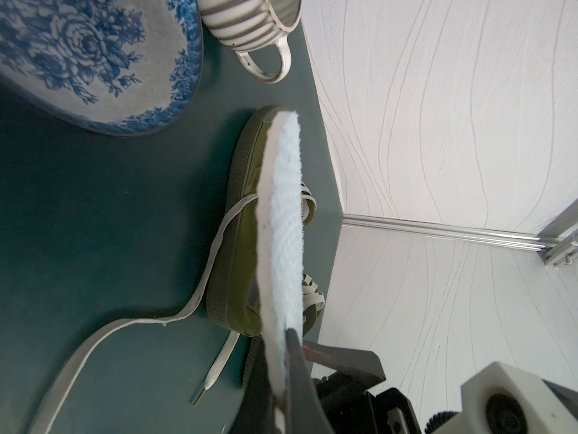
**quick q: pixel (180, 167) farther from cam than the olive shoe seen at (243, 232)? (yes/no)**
no

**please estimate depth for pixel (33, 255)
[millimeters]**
123 millimeters

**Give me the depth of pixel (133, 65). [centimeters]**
14.6 centimeters

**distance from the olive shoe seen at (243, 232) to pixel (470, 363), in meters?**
0.719 meters

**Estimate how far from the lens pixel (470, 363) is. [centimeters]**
64.5 centimeters

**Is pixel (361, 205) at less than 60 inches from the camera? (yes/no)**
yes

